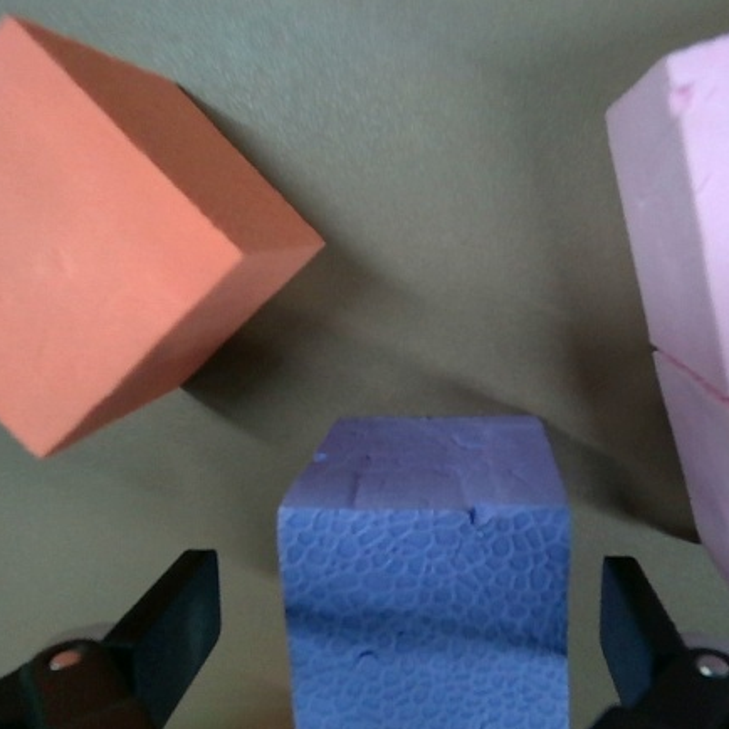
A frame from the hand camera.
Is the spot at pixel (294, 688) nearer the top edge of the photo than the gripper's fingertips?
no
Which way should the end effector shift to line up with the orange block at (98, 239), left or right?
left
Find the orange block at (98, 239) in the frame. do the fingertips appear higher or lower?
lower
